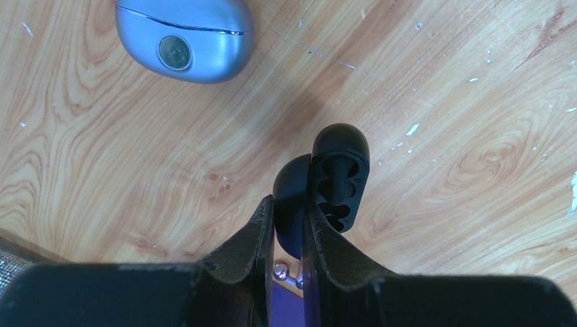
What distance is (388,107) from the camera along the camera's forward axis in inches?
6.82

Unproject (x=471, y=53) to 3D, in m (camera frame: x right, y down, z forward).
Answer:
(0.090, -0.054, 0.155)

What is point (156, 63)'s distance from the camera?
5.90 inches

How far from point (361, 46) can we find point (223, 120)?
3.44 inches

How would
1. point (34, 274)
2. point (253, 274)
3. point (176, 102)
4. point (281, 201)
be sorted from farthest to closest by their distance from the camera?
point (176, 102), point (281, 201), point (253, 274), point (34, 274)

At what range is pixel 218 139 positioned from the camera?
19.5 centimetres

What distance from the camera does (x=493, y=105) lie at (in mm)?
166

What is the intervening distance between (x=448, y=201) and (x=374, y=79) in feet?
0.30

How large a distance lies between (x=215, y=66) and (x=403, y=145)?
0.11m

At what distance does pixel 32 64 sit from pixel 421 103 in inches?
8.74

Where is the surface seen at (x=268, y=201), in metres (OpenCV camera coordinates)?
(-0.008, 0.016, 0.136)

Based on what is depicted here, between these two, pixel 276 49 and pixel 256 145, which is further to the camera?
pixel 256 145

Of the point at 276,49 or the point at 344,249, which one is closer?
the point at 344,249

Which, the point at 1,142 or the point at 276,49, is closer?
the point at 276,49

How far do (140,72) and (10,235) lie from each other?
0.20 metres

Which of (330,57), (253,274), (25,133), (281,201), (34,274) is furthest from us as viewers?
(25,133)

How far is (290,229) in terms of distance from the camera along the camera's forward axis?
0.457 feet

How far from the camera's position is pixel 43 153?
21.6 centimetres

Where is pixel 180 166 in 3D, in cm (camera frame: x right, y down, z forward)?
(-7.0, 0.2, 20.8)

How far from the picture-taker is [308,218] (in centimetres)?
11.5

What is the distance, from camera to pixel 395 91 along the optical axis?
0.17 metres

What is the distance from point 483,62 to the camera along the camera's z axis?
156 mm

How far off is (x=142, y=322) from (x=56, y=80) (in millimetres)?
210
